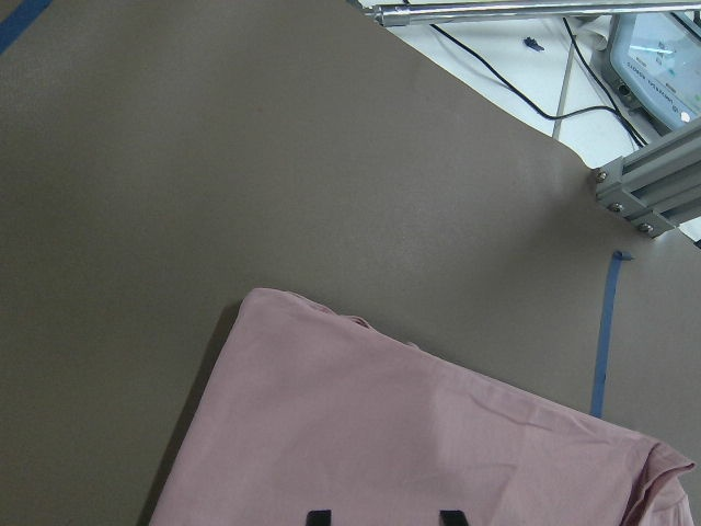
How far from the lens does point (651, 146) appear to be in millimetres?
365

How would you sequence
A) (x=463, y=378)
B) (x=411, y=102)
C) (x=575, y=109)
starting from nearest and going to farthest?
(x=463, y=378), (x=411, y=102), (x=575, y=109)

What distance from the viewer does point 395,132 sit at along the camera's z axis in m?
0.33

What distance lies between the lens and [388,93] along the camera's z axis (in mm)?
340

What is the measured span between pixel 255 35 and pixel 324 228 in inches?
5.03

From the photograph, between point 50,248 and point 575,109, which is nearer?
point 50,248

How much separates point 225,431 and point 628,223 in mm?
343

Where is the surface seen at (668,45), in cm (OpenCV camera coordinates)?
(43.7, -30.4, 69.7)

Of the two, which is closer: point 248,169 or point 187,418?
point 187,418

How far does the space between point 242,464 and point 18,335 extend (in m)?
0.11

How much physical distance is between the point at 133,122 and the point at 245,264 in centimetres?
9.3

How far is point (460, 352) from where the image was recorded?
302mm

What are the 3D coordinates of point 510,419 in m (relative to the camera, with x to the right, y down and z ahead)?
(0.095, 0.091, 0.302)

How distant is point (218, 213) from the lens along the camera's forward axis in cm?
26.5

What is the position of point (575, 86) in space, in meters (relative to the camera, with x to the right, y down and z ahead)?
(0.273, -0.219, 0.619)

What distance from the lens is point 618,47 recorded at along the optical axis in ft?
2.10

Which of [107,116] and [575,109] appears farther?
[575,109]

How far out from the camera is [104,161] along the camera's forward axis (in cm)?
24.8

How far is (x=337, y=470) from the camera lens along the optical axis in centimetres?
25.0

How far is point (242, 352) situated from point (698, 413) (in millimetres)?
339

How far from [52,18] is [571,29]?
61.1 centimetres

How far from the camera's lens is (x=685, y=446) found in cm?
35.7

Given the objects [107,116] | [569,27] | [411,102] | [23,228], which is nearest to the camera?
[23,228]
